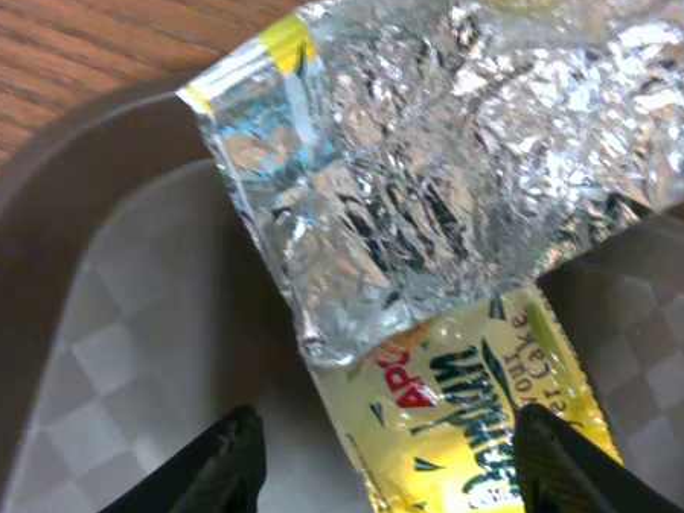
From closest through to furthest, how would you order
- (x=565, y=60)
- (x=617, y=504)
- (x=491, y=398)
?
(x=617, y=504), (x=565, y=60), (x=491, y=398)

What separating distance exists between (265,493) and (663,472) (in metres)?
0.102

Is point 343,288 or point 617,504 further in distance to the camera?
point 343,288

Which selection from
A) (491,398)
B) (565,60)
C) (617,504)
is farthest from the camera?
(491,398)

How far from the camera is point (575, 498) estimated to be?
65 mm

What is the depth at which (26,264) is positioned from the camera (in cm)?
10.3

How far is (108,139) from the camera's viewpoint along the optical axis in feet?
0.327

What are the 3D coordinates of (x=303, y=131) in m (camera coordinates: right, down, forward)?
(-0.006, -0.021, 0.082)

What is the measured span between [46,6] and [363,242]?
3.41 inches

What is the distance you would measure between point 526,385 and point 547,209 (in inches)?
1.61

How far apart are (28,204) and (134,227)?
0.020 m

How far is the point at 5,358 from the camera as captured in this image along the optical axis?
104 mm

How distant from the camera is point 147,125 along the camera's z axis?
0.101 m

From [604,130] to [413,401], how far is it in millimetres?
63

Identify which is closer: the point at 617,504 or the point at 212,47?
the point at 617,504

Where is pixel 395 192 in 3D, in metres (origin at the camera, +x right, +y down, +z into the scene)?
(0.009, -0.011, 0.085)

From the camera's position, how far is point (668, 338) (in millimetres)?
122

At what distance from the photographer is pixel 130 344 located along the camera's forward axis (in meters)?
0.111

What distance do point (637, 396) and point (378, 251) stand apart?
0.086m

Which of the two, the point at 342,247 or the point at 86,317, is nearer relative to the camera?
the point at 342,247

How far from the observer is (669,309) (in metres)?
0.121

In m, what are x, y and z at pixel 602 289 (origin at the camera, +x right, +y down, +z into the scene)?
(0.066, 0.008, 0.120)

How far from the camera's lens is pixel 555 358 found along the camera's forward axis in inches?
3.96
